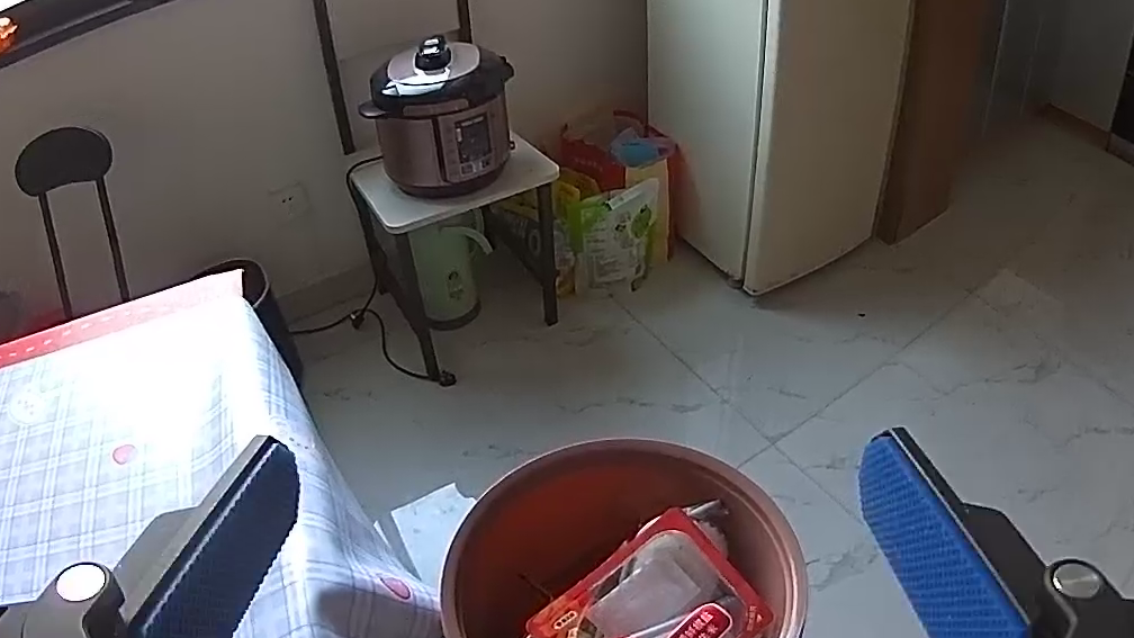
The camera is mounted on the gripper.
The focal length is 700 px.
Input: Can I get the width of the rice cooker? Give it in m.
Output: 0.287
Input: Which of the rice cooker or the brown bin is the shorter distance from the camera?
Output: brown bin
